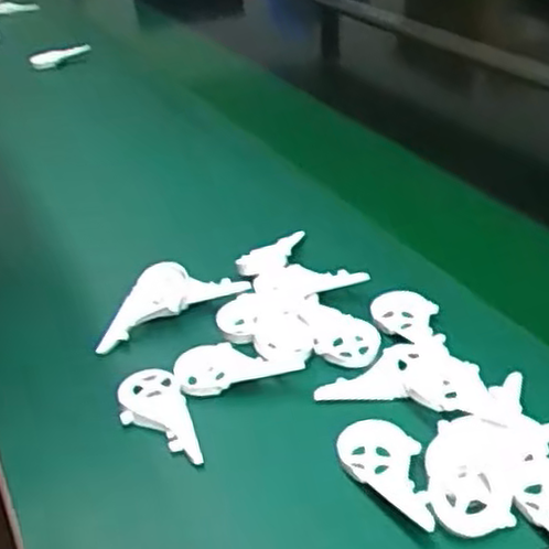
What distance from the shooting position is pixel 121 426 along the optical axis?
54.3cm

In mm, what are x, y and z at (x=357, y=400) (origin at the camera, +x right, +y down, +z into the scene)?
(58, 88, 550)

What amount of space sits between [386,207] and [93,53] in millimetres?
505

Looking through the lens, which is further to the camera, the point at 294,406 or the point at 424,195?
the point at 424,195

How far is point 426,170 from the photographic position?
1175mm

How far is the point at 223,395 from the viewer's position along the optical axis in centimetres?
56.0

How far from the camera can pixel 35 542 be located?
0.47m

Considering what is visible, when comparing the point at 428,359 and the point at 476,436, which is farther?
the point at 428,359

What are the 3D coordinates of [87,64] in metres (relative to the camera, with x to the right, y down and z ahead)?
(-0.287, -0.322, 1.175)

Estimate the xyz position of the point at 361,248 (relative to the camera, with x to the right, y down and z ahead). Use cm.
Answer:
(10.0, -3.0, 89.8)

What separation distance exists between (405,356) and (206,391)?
0.14 meters

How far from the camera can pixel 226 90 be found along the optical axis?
130.5 cm

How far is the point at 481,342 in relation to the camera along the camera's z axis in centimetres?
57.8

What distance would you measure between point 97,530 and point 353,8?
1.05 m

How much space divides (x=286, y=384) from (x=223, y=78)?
0.90m

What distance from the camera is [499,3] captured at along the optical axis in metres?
1.57

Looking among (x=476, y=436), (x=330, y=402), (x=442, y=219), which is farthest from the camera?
(x=442, y=219)

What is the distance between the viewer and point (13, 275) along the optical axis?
1003 millimetres

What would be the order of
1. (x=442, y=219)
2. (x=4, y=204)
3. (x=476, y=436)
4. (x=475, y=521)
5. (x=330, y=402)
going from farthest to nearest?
(x=442, y=219)
(x=4, y=204)
(x=330, y=402)
(x=476, y=436)
(x=475, y=521)

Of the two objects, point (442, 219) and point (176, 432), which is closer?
point (176, 432)

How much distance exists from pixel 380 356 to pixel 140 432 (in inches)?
7.06

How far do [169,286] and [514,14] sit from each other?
120.5 centimetres

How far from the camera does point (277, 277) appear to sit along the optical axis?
2.167ft
